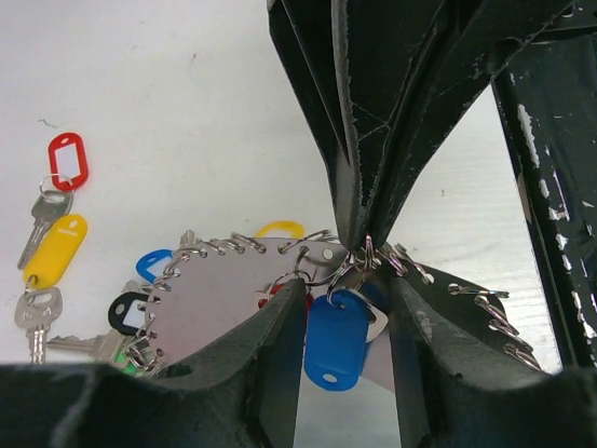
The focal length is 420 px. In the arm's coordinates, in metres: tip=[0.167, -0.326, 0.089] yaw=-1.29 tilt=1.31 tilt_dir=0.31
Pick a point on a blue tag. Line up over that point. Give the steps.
Blue tag: pixel (337, 327)
Spot straight below the gripper: (345, 286)
Offset right in the picture ≈ -0.004 m
Offset up in the picture ≈ -0.013 m
Picture right, in the arm's axes = (cos(yaw), sin(yaw)) = (cos(-1.29), sin(-1.29)) = (0.277, -0.961)
Picture up, in the arm's axes = (-sin(yaw), cos(yaw)) = (0.961, 0.277)
Move = offset right · picture right + offset up · picture up = -0.004 · (0.277, -0.961) + (-0.013) · (0.961, 0.277) = (-0.014, 0.000) m
New position = tip + move = (0.167, -0.326) + (-0.014, 0.000) = (0.153, -0.326) m
Distance to move = √((-0.014)² + 0.000²) = 0.014 m
Lined up before the move (within 0.02 m)? 0.014 < 0.02, so yes
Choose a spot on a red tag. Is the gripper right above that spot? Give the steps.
Red tag: pixel (66, 149)
Spot straight below the gripper: (345, 286)
Offset right in the picture ≈ -0.196 m
Offset up in the picture ≈ 0.122 m
Picture right, in the arm's axes = (cos(yaw), sin(yaw)) = (cos(-1.29), sin(-1.29)) = (0.277, -0.961)
Picture up, in the arm's axes = (-sin(yaw), cos(yaw)) = (0.961, 0.277)
Move = offset right · picture right + offset up · picture up = -0.196 · (0.277, -0.961) + 0.122 · (0.961, 0.277) = (0.063, 0.222) m
New position = tip + move = (0.167, -0.326) + (0.063, 0.222) = (0.230, -0.104) m
Distance to move = √(0.063² + 0.222²) = 0.231 m
Lined up (within 0.02 m)? 0.231 ≥ 0.02, so no
